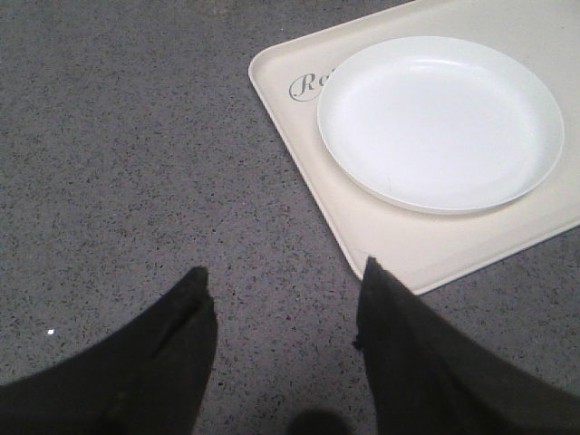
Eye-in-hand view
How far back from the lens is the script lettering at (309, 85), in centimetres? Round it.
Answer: 40 cm.
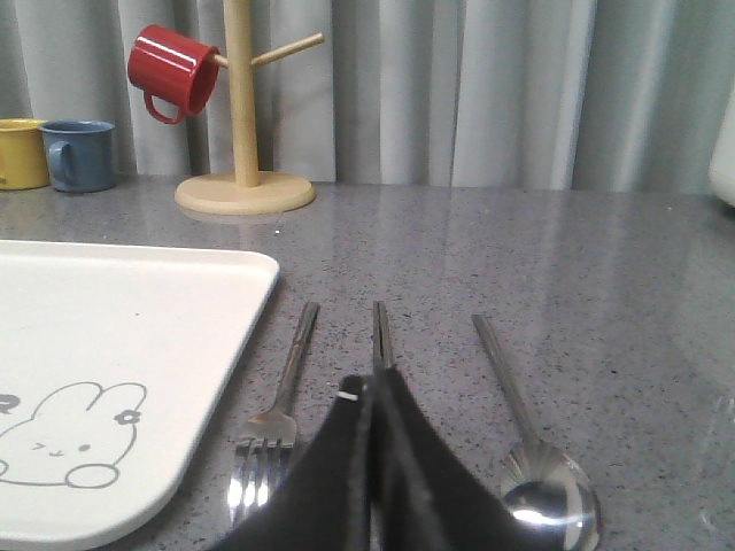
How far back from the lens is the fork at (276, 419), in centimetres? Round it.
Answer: 27 cm.
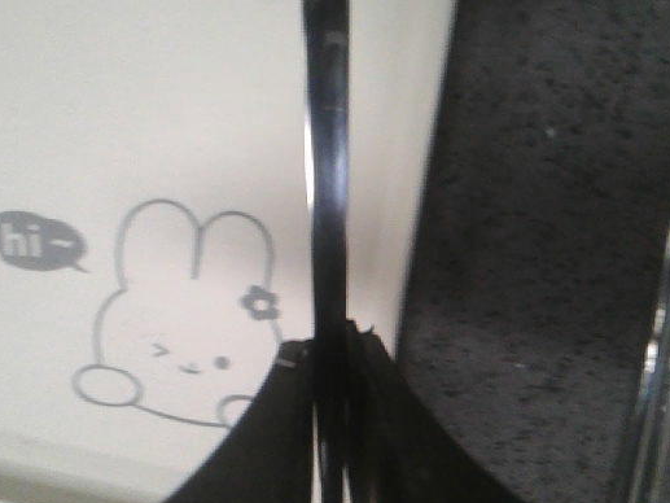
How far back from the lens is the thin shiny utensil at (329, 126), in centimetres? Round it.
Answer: 11 cm.
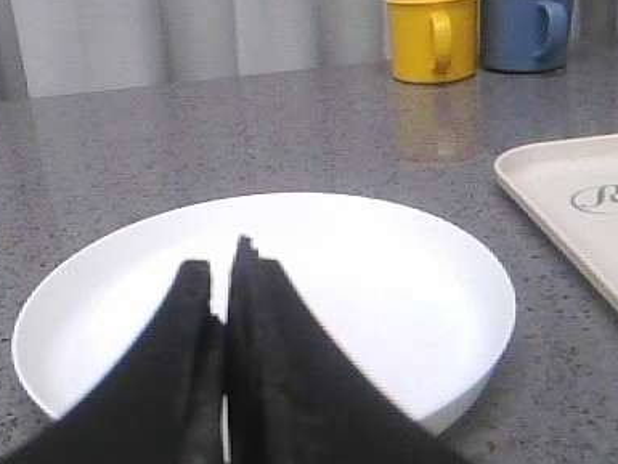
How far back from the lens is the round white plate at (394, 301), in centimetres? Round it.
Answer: 33 cm.
